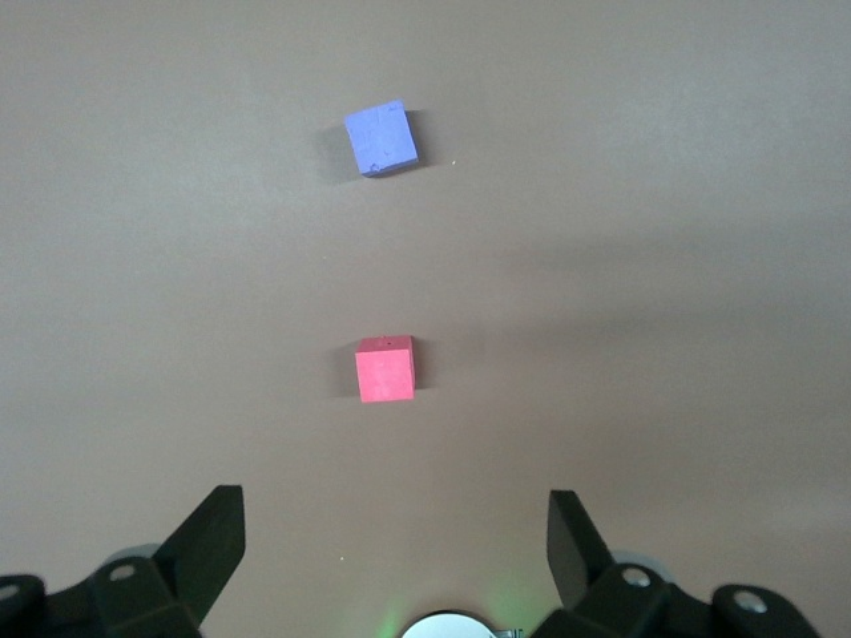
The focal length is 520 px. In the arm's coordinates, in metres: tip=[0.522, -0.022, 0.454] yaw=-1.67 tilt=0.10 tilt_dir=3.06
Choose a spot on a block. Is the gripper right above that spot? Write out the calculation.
Block: pixel (379, 132)
Spot straight below the gripper: (420, 306)
Offset right in the picture ≈ -0.037 m
Offset up in the picture ≈ 0.188 m
Picture right, in the arm's axes = (cos(yaw), sin(yaw)) = (cos(-1.67), sin(-1.67)) = (-0.099, -0.995)
Picture up, in the arm's axes = (-sin(yaw), cos(yaw)) = (0.995, -0.099)
Move = offset right × picture right + offset up × picture up = -0.037 × (-0.099, -0.995) + 0.188 × (0.995, -0.099) = (0.191, 0.018) m
Goal = tip + move = (0.522, -0.022) + (0.191, 0.018) = (0.713, -0.004) m
Length of the move = √(0.191² + 0.018²) = 0.192 m
Lined up (within 0.02 m)? 0.192 ≥ 0.02, so no
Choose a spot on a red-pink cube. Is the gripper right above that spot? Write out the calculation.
Red-pink cube: pixel (382, 358)
Spot straight below the gripper: (420, 306)
Offset right in the picture ≈ -0.042 m
Offset up in the picture ≈ -0.049 m
Picture right, in the arm's axes = (cos(yaw), sin(yaw)) = (cos(-1.67), sin(-1.67)) = (-0.099, -0.995)
Picture up, in the arm's axes = (-sin(yaw), cos(yaw)) = (0.995, -0.099)
Move = offset right × picture right + offset up × picture up = -0.042 × (-0.099, -0.995) + (-0.049) × (0.995, -0.099) = (-0.045, 0.047) m
Goal = tip + move = (0.522, -0.022) + (-0.045, 0.047) = (0.477, 0.025) m
Length of the move = √((-0.045)² + 0.047²) = 0.065 m
Lined up (within 0.02 m)? 0.065 ≥ 0.02, so no
